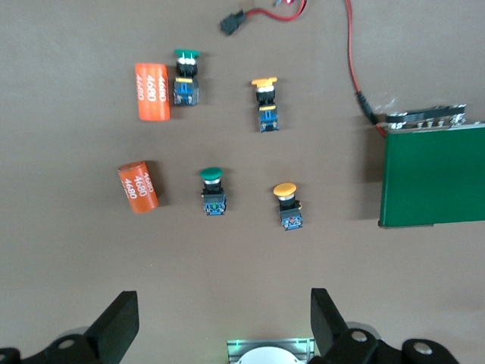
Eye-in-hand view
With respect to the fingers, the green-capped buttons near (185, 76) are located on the left.
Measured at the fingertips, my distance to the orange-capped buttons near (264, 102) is 334 mm.
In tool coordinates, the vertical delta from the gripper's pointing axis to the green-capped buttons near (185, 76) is 198 mm up.
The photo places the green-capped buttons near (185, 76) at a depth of 432 mm.
